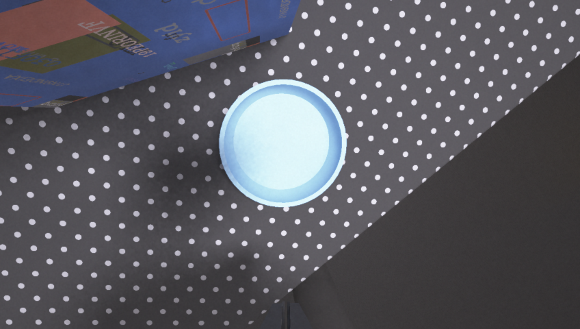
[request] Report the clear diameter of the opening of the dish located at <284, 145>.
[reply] 2.7 inches
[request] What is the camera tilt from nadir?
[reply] 12°
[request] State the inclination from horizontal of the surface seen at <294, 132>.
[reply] 0°
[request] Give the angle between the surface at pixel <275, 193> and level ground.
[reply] 71°
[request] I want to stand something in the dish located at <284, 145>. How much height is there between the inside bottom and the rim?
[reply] 0.6 inches
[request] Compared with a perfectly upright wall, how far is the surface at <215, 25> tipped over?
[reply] 0°
